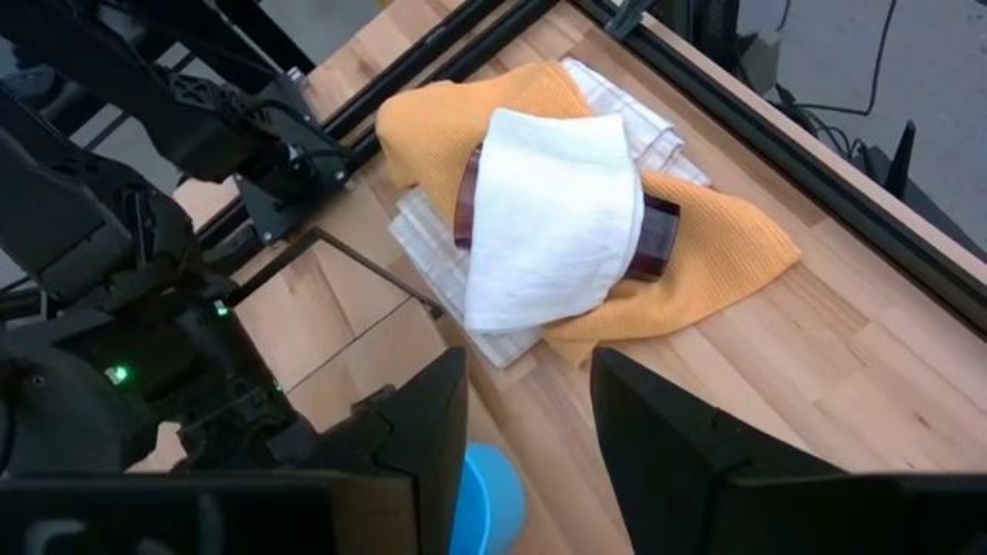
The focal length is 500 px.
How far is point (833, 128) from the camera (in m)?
1.174
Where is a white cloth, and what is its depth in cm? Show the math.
Pixel: (557, 205)
Edges: (474, 216), (638, 231)
Span in the image = √((638 − 474)² + (231 − 216)²) = 165 px
Actual span ≈ 11.6 cm
Distance from the camera = focal length × actual span / span in the image = 500 × 11.6 / 165 = 35.2 cm
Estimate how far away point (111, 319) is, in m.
0.254
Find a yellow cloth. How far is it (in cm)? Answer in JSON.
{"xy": [734, 252], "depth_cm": 38.5}
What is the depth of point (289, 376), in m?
0.516
